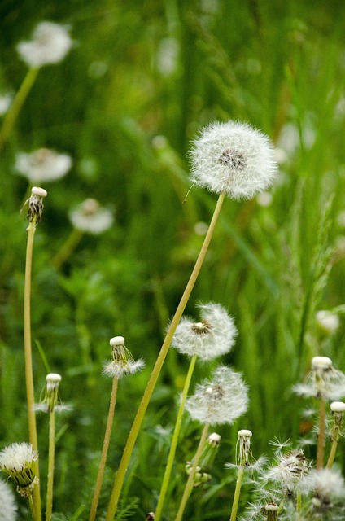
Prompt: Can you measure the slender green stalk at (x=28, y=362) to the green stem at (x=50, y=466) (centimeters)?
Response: Looks like 5.8 centimetres.

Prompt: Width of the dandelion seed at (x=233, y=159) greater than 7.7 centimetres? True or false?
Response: false

